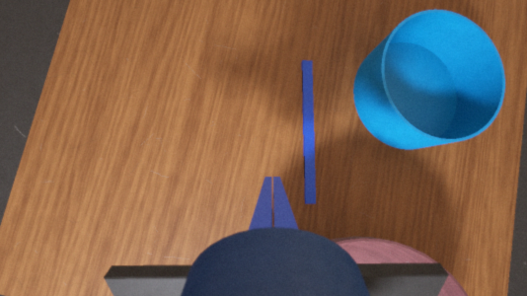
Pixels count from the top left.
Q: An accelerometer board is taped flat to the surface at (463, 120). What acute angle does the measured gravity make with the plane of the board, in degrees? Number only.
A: 0
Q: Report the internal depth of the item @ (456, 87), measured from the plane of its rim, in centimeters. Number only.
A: 4
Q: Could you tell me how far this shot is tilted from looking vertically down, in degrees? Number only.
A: 10
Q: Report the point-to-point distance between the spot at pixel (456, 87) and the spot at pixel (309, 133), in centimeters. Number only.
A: 16
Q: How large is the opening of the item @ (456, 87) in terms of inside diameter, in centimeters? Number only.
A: 10
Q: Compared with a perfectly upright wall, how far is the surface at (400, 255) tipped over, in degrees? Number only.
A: 23
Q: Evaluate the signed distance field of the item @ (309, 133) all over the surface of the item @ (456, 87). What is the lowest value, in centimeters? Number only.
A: 4
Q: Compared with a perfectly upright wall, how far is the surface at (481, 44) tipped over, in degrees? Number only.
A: 0
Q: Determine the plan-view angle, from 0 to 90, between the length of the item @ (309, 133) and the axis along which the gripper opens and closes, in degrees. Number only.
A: 90
